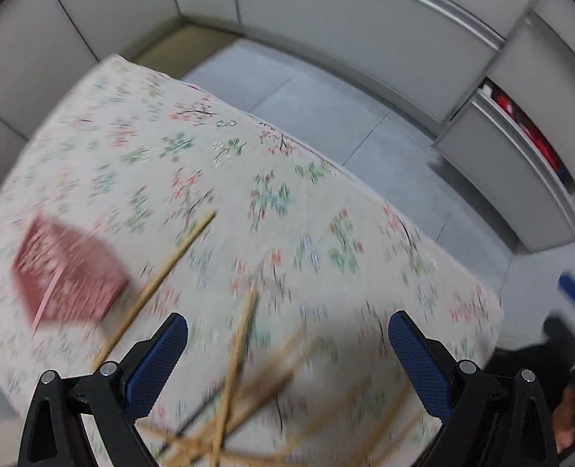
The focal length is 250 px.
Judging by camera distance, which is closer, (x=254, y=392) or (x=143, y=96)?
(x=254, y=392)

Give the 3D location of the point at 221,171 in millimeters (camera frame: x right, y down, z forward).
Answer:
(-71, -67, 259)

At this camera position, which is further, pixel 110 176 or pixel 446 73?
pixel 446 73

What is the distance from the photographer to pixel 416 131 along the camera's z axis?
2.113ft

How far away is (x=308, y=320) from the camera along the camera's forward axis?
0.730 feet

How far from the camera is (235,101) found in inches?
25.84

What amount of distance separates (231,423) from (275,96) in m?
0.756

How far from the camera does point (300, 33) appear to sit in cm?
59.6

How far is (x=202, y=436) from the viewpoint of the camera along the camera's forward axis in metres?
0.190

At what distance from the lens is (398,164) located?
61.3cm

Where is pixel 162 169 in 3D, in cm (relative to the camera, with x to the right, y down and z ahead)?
(-14.5, -7.6, 26.2)

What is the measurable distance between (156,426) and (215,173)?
29.7 cm

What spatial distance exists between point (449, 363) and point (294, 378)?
0.175 m

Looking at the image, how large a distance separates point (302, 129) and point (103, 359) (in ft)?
2.147

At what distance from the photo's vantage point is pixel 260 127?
0.271 metres

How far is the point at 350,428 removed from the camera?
0.193 m

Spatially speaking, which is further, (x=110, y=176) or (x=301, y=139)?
(x=301, y=139)
